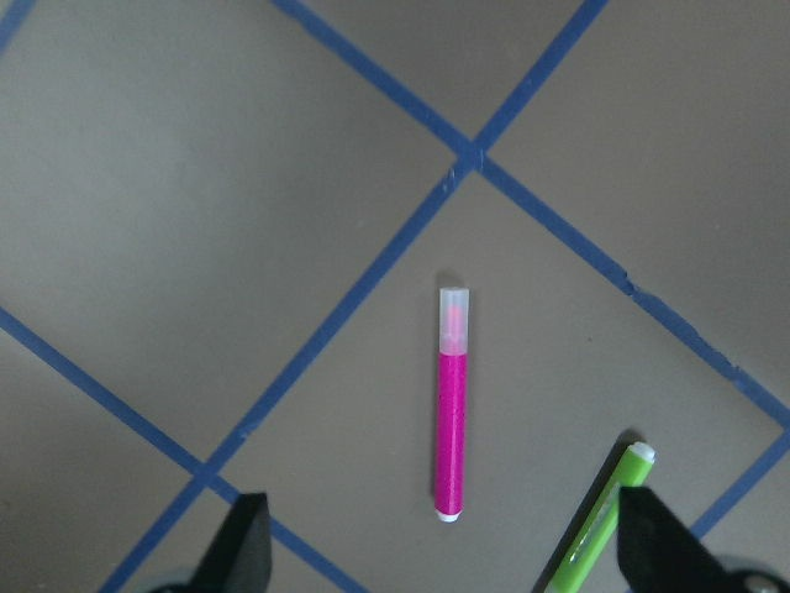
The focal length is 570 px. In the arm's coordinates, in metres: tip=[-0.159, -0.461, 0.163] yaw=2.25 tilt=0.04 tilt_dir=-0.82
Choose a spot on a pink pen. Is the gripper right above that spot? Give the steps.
Pink pen: pixel (453, 299)
Going straight down, the gripper lands at: (431, 372)
Gap right in the picture ≈ 0.012 m
Gap up in the picture ≈ 0.042 m
Picture right, in the arm's axes = (cos(yaw), sin(yaw)) = (cos(2.25), sin(2.25)) = (-0.628, 0.778)
Picture up, in the arm's axes = (-sin(yaw), cos(yaw)) = (-0.778, -0.628)
Move = gap right · picture right + gap up · picture up = 0.012 · (-0.628, 0.778) + 0.042 · (-0.778, -0.628) = (-0.040, -0.017) m
Target = tip + move = (-0.159, -0.461) + (-0.040, -0.017) = (-0.199, -0.478) m
Distance to move = √((-0.040)² + (-0.017)²) = 0.043 m
Lined up (within 0.02 m)? 0.043 ≥ 0.02, so no
